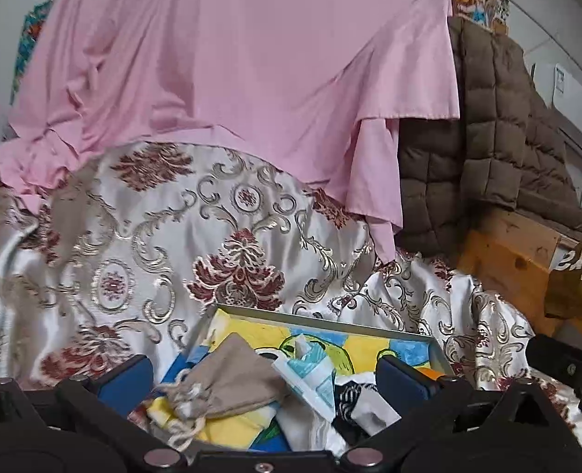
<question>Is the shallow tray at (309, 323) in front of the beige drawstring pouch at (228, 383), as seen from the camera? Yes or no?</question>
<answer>no</answer>
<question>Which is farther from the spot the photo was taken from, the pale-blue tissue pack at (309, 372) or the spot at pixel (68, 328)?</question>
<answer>the spot at pixel (68, 328)</answer>
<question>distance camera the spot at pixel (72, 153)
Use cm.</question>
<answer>approximately 70.0 cm</answer>
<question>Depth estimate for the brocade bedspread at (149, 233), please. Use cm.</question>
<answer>approximately 50.2 cm</answer>
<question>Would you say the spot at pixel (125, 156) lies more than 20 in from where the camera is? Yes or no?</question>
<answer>yes</answer>
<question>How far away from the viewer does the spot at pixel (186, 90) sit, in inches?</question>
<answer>approximately 33.4 in</answer>
